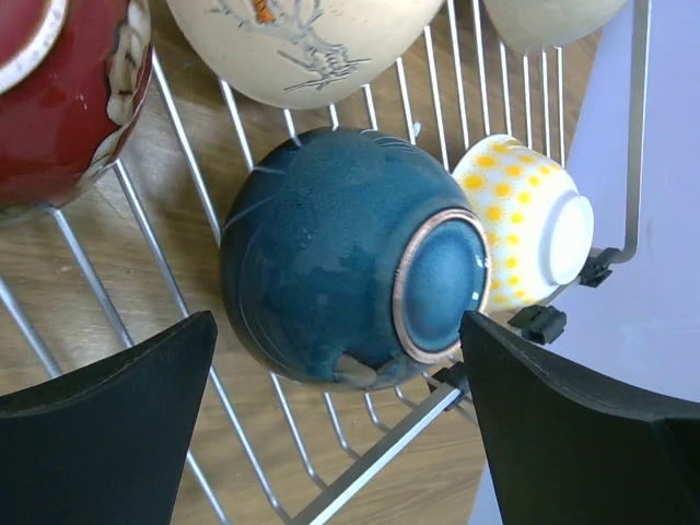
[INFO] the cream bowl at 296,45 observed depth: 13.9 cm
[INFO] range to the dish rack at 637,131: 30.3 cm
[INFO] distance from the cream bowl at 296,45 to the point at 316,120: 10.3 cm
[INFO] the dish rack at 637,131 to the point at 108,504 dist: 36.3 cm
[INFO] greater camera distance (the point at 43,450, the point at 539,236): the point at 539,236
